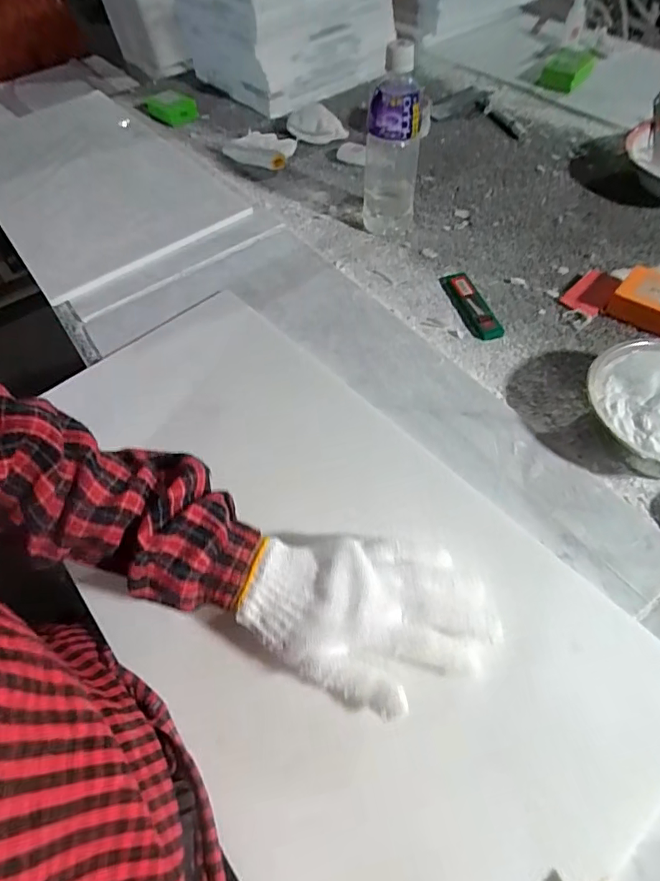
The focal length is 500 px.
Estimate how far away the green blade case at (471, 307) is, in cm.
58.2
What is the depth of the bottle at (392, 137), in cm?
60.4
